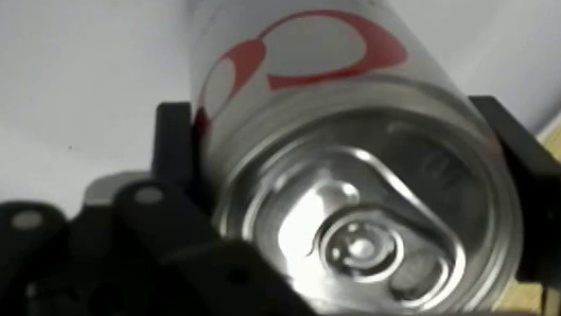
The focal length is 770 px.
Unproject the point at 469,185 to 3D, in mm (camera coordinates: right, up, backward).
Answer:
(32, -4, -141)

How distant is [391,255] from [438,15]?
11.6 cm

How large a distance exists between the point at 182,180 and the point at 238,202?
11 mm

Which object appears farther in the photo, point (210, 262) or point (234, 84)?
point (234, 84)

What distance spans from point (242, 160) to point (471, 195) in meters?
0.040

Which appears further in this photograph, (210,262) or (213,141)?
(213,141)

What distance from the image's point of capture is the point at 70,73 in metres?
0.235

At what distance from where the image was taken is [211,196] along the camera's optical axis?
0.142 m

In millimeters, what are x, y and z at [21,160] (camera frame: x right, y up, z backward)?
(-86, -1, -250)

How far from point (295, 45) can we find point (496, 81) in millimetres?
115

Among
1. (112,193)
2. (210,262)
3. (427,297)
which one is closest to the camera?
(210,262)

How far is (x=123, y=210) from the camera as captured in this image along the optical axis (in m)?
0.118

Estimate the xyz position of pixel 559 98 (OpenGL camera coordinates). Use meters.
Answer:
(0.085, 0.019, -0.252)

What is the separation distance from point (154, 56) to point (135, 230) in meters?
0.132

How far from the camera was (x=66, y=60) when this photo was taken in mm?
233

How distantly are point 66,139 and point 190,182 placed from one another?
123 millimetres

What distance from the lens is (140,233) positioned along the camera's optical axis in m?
0.110

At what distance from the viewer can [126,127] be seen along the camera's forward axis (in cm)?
24.9

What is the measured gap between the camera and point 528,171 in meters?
0.143

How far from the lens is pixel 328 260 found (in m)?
0.145

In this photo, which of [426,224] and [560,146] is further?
[560,146]

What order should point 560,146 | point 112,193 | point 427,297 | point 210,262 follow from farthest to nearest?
point 560,146 > point 427,297 > point 112,193 > point 210,262

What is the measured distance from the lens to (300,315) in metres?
0.089
